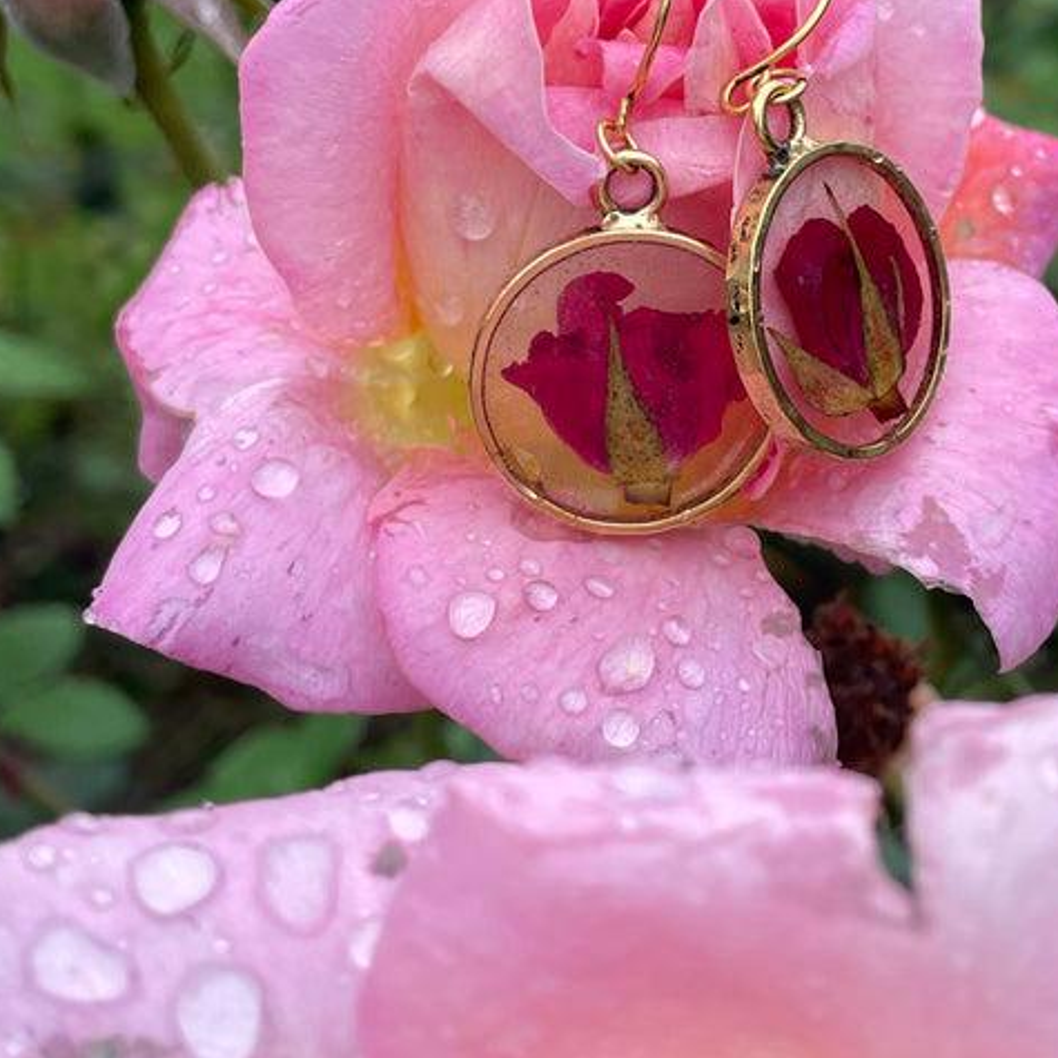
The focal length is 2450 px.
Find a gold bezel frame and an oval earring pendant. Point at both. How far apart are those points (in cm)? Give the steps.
Gold bezel frame: pixel (747, 297), depth: about 16.9 cm
Oval earring pendant: pixel (836, 295), depth: about 16.9 cm
Gap across the image: about 0.6 cm
Depth gap = 16.9 - 16.9 = 0.0 cm
Straight-line distance = sqrt(gap across the image^2 + depth gap^2) = sqrt(0.6^2 + 0.0^2) = 0.6 cm
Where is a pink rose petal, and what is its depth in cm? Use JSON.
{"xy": [132, 1021], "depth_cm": 12.3}
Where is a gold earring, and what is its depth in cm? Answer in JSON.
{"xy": [618, 350], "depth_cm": 17.4}
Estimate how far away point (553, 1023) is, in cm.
11.7
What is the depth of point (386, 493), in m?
0.169
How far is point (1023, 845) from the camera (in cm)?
11.3
